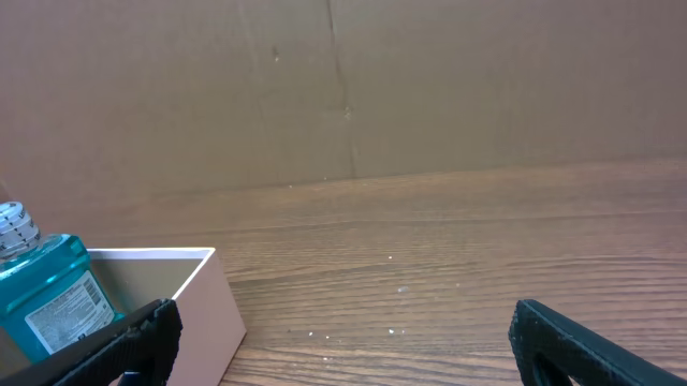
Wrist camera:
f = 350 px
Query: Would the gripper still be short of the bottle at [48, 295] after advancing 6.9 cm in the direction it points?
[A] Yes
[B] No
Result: [A] Yes
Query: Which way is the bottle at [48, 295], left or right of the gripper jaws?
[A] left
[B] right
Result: [A] left
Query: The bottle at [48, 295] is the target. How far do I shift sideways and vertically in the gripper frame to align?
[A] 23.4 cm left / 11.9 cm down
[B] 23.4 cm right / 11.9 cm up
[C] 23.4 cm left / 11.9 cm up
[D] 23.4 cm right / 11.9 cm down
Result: [A] 23.4 cm left / 11.9 cm down
